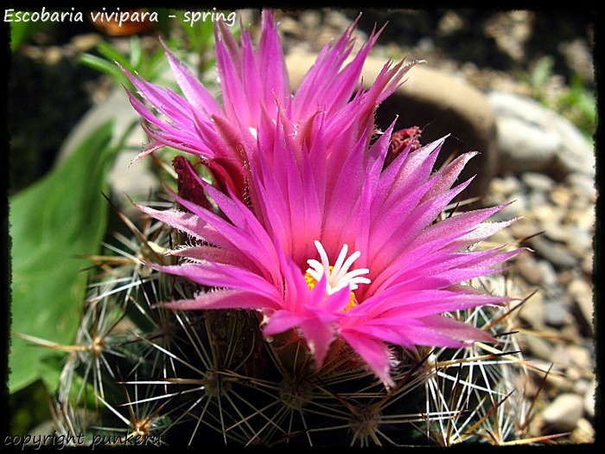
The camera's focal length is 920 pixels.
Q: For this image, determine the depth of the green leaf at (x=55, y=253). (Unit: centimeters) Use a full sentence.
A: The z-distance from the camera to the green leaf at (x=55, y=253) is 16.6 centimeters.
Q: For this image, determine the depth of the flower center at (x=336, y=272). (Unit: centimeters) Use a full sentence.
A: The z-distance from the camera to the flower center at (x=336, y=272) is 10.2 centimeters.
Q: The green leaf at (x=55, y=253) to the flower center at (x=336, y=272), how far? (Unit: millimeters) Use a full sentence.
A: As the crow flies, the green leaf at (x=55, y=253) to the flower center at (x=336, y=272) is 80 millimeters.
